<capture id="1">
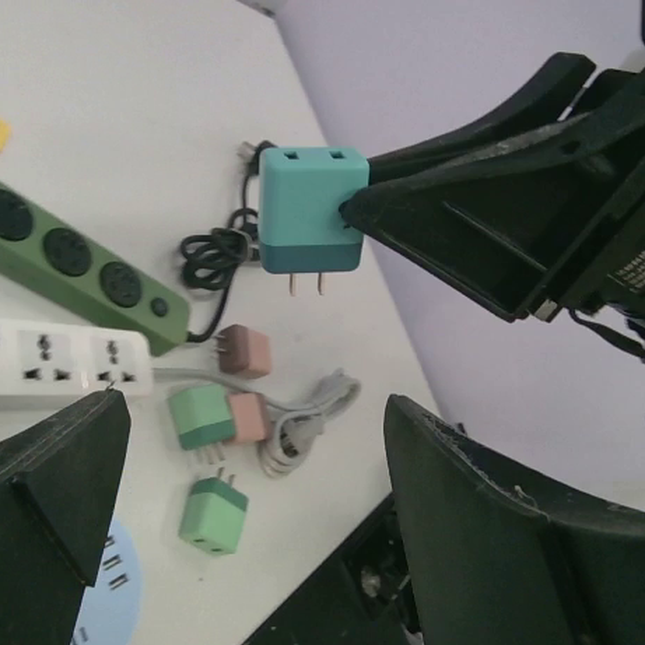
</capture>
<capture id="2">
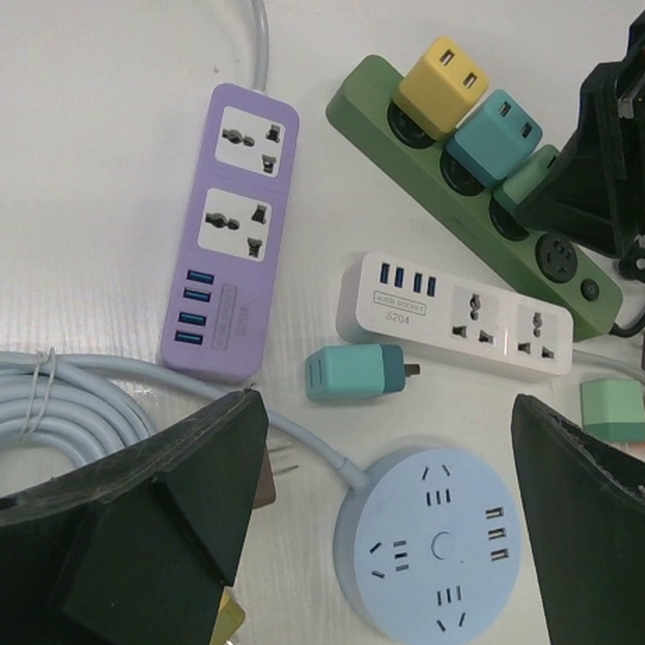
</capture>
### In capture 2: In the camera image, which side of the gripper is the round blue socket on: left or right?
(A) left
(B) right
(B)

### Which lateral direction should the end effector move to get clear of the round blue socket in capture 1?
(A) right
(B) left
(A)

